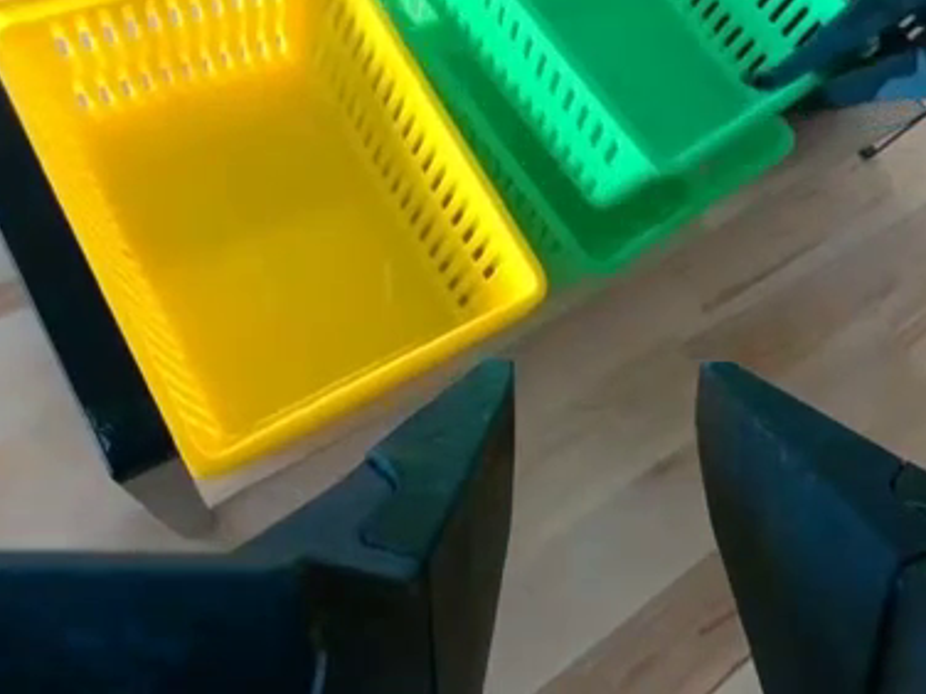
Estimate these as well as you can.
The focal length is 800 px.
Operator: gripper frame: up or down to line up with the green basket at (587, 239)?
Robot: down
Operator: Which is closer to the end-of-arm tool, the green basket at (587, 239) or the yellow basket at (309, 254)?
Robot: the green basket
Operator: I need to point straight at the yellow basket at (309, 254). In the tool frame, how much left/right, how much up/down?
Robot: left 9.6 cm / down 4.0 cm
